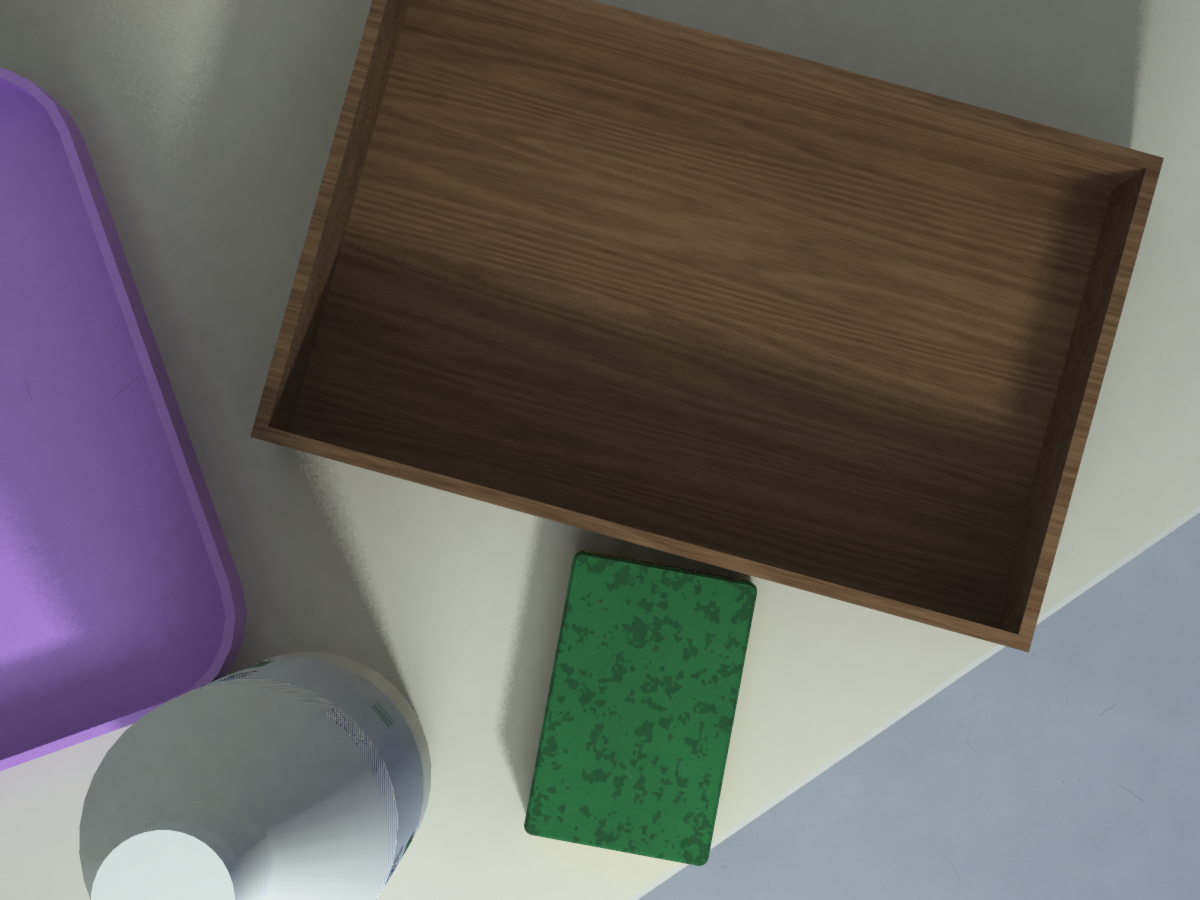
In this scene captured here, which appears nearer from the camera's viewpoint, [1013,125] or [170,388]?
[1013,125]

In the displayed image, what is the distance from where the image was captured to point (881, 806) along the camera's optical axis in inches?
59.85

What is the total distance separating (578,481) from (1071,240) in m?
0.170

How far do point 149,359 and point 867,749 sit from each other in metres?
0.714

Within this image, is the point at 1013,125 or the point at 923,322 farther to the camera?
the point at 923,322

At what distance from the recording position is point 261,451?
2.999ft

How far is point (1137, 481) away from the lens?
0.913 meters

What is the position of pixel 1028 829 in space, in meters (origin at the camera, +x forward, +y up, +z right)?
(1.520, -0.196, 0.221)

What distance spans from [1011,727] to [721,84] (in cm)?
68.2

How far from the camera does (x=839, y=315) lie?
91.2 cm

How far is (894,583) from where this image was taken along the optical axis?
910 millimetres

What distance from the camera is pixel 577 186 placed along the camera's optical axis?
91.3 centimetres

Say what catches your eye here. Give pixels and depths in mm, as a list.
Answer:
- bin [711,302]: 912 mm

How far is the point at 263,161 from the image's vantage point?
91.6cm

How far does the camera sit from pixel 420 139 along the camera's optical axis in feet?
2.996

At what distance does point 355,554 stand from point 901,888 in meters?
0.677

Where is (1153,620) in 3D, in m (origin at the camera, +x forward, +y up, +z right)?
(1.522, -0.088, 0.286)
